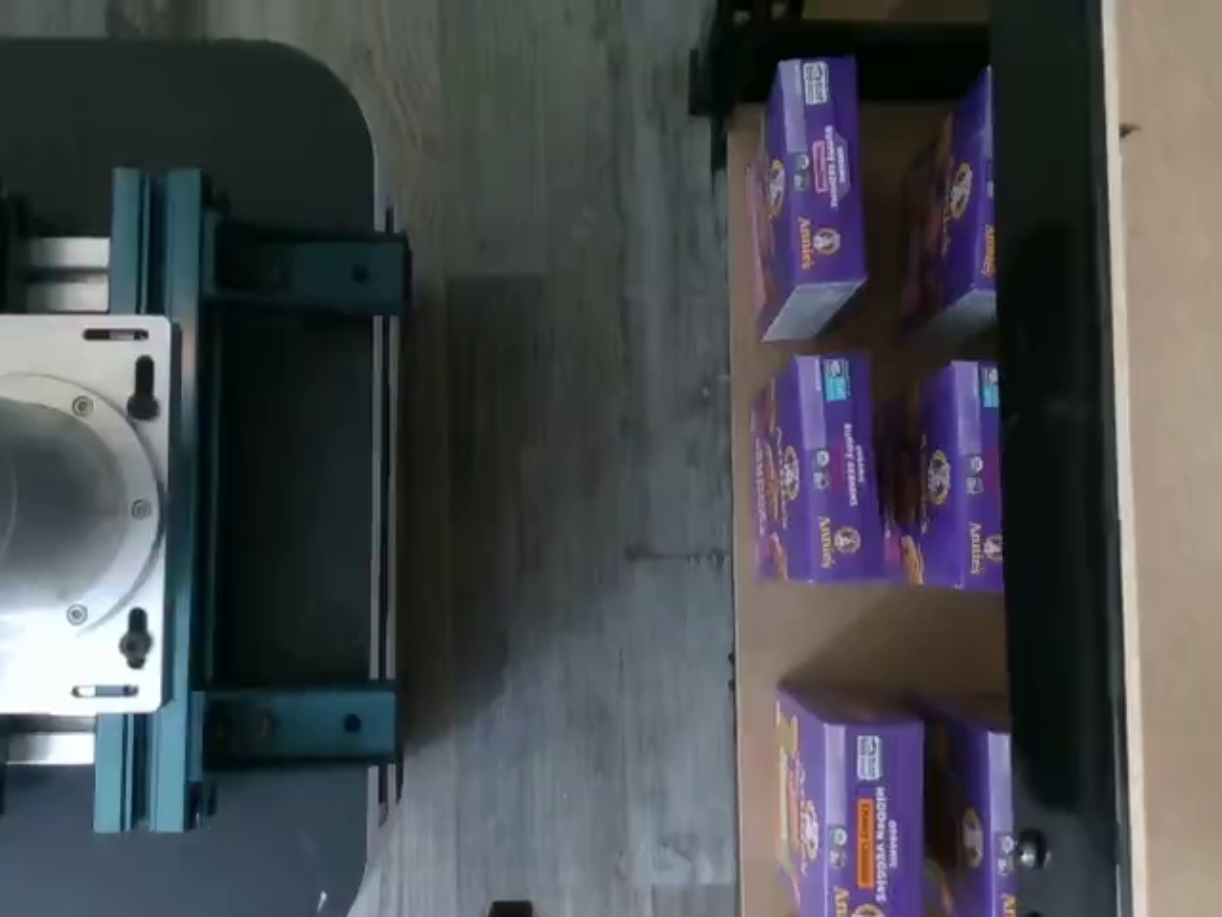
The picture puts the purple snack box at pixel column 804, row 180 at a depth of 28 in.
